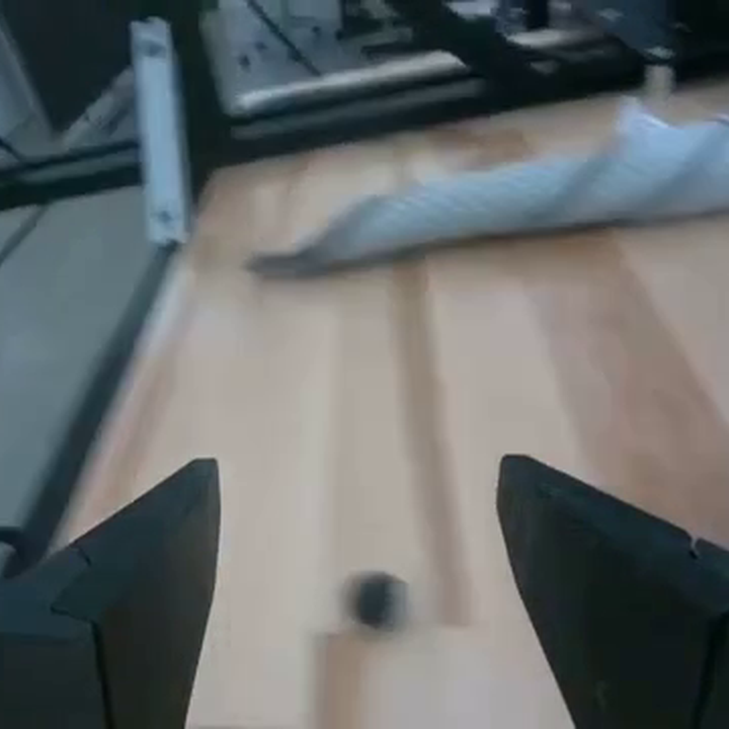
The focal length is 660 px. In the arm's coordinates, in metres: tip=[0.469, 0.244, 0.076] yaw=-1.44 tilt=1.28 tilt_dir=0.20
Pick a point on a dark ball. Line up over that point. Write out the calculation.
Dark ball: at (379, 596)
Where the gripper would land: (411, 725)
Offset right in the picture ≈ -0.004 m
Offset up in the picture ≈ 0.030 m
Picture right, in the arm's axes = (cos(yaw), sin(yaw)) = (cos(-1.44), sin(-1.44)) = (0.130, -0.991)
Picture up, in the arm's axes = (-sin(yaw), cos(yaw)) = (0.991, 0.130)
Move = offset right × picture right + offset up × picture up = -0.004 × (0.130, -0.991) + 0.030 × (0.991, 0.130) = (0.029, 0.008) m
Goal = tip + move = (0.469, 0.244) + (0.029, 0.008) = (0.498, 0.252) m
Length of the move = √(0.029² + 0.008²) = 0.030 m
Already lined up (within 0.02 m)? 0.030 ≥ 0.02, so no
